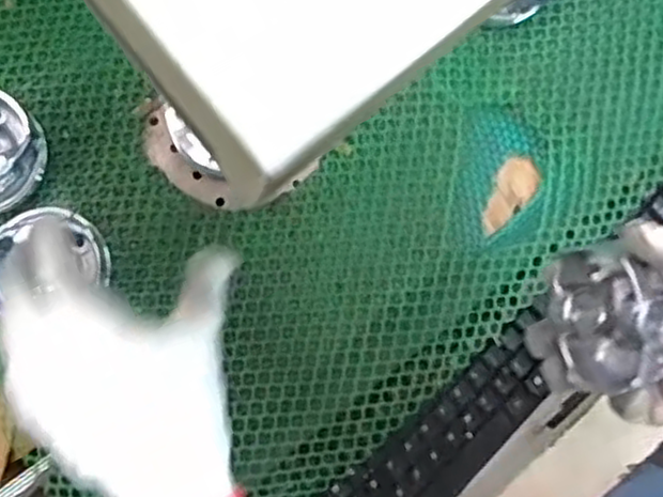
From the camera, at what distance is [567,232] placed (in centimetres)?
56.5

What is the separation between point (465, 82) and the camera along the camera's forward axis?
1.807 feet

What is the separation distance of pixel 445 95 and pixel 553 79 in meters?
0.083

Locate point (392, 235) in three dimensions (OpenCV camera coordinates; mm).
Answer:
(39, -12, 538)

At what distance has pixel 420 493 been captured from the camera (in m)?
0.629

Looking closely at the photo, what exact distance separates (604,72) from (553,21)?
2.01 inches

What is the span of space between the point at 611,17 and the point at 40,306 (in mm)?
450

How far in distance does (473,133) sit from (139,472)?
0.320m

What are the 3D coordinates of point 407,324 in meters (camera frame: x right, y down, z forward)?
(0.048, 0.048, 0.538)

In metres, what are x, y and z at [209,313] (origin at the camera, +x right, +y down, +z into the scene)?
(-0.065, 0.032, 0.396)

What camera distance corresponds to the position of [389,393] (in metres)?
0.539

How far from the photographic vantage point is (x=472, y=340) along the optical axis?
561 millimetres

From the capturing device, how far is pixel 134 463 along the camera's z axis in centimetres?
37.6

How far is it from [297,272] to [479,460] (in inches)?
9.02

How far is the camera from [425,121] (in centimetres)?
53.8

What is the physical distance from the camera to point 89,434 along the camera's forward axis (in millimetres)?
379

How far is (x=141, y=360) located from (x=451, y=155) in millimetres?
269

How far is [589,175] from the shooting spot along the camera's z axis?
569 millimetres
